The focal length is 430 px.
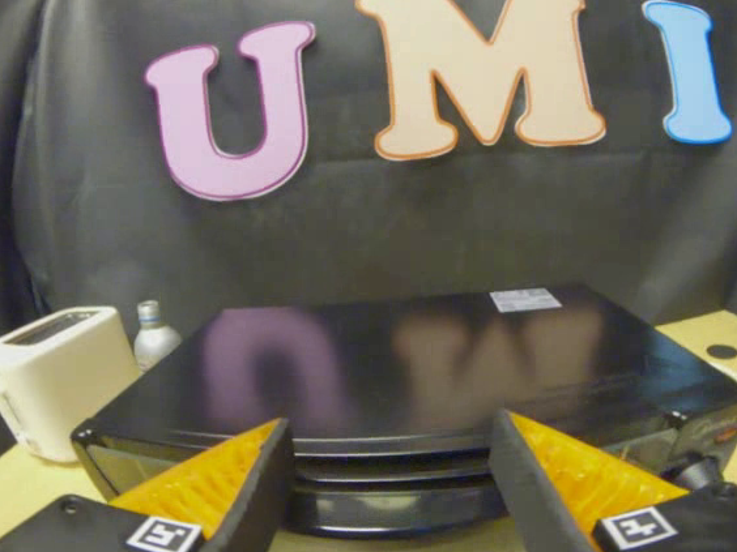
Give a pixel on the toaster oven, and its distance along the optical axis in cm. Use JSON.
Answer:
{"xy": [403, 371], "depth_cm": 21.4}

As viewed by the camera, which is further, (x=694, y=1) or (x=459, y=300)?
(x=694, y=1)

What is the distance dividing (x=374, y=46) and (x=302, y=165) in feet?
0.768

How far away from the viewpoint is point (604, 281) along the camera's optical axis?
2.041 ft

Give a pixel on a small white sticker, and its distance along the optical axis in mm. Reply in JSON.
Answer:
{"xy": [525, 299], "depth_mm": 305}

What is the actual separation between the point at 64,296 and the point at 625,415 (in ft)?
3.028

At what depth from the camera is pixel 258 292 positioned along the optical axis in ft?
2.232

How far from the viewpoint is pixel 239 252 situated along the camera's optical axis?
2.177 ft

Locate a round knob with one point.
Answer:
(701,471)

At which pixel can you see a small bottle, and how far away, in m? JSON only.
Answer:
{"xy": [154, 332], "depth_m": 0.437}

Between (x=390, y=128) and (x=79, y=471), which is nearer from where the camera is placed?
(x=79, y=471)

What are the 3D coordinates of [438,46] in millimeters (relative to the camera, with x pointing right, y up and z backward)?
(96, 382, -532)

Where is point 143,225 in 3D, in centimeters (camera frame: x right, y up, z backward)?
(-39.1, 9.6, -66.5)

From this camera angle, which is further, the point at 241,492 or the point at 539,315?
the point at 539,315

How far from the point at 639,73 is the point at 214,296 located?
0.827 m

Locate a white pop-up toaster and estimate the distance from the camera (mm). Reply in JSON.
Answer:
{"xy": [52, 380], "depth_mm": 368}

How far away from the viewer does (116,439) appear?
157 mm

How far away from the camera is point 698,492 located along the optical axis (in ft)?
0.206

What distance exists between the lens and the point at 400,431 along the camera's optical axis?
162mm

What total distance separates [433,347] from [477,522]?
12.4cm

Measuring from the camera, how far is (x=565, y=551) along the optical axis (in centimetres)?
6.6

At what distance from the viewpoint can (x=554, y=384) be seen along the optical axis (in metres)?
0.180
